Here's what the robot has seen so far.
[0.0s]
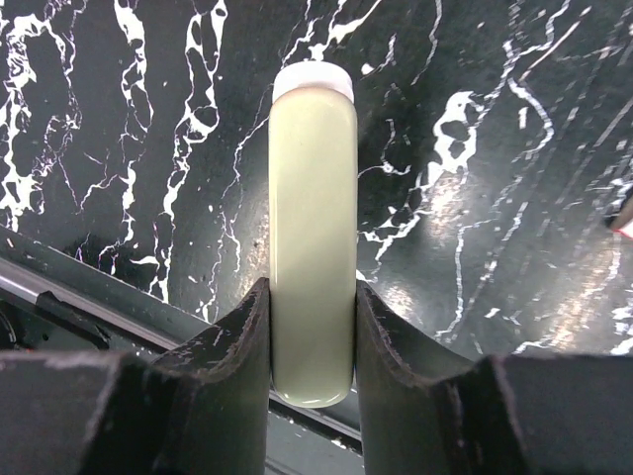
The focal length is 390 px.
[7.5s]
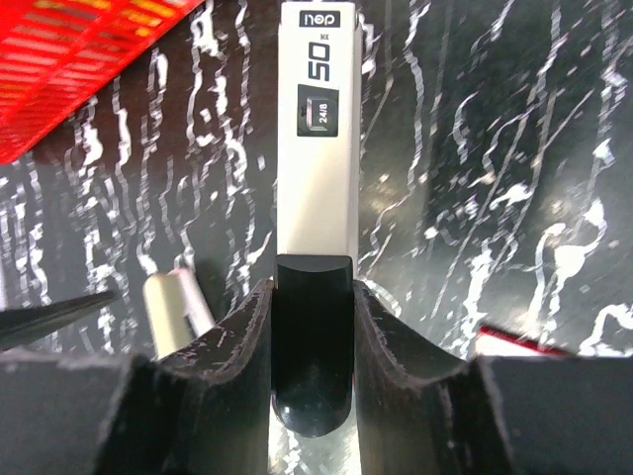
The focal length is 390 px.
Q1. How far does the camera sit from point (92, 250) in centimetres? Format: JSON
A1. {"result_cm": 44.2}

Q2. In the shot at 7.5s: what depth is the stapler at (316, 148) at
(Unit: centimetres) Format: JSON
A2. {"result_cm": 12.2}

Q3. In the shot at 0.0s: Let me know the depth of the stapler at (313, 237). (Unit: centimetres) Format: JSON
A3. {"result_cm": 12.2}

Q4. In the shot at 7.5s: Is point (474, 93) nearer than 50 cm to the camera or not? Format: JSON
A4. {"result": true}

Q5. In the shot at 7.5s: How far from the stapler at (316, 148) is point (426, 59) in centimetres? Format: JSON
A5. {"result_cm": 15.8}

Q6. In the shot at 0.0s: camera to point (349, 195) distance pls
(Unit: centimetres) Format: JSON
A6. {"result_cm": 12.2}

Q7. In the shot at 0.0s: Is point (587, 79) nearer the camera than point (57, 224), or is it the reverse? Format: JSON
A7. {"result": "point (587, 79)"}

